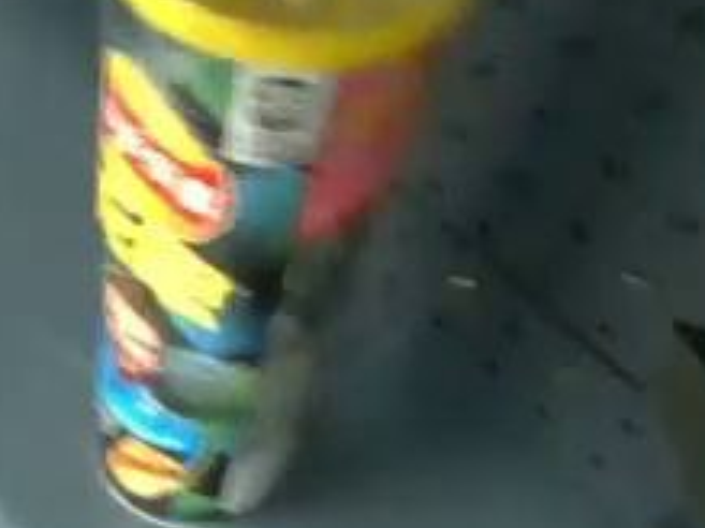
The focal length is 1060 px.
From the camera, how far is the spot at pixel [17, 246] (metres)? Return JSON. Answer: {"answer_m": 0.422}
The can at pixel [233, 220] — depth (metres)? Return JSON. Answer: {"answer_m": 0.237}
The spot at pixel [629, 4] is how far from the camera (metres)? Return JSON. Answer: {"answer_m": 0.309}
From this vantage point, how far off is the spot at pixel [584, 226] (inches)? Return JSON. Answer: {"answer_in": 14.0}
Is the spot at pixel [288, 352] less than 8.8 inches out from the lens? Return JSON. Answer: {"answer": false}
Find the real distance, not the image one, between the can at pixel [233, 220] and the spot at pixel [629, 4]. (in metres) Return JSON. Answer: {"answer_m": 0.136}
